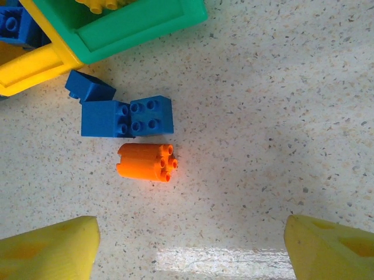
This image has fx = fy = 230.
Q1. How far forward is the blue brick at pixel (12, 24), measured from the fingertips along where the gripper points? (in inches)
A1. 7.1 in.

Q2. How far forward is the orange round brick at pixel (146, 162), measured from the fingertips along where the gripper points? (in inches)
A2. 3.4 in.

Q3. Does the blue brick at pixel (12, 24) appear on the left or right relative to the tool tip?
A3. Left.

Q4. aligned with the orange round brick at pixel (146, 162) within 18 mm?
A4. No.

